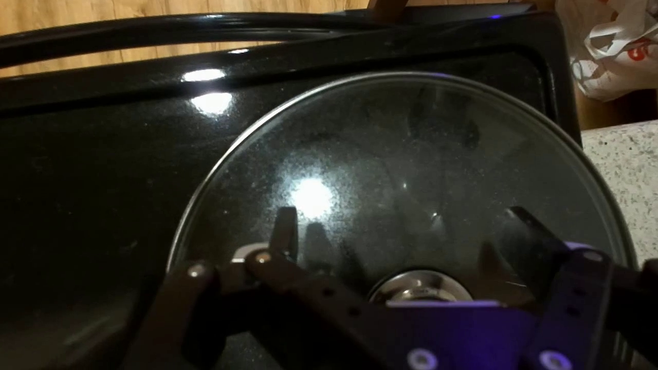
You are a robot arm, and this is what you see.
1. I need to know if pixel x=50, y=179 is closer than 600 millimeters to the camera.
Yep
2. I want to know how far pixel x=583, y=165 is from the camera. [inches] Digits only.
8.4
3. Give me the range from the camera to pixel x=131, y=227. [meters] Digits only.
0.274
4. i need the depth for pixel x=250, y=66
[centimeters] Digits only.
27.4
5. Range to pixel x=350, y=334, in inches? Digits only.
3.1
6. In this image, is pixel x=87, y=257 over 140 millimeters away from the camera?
Yep
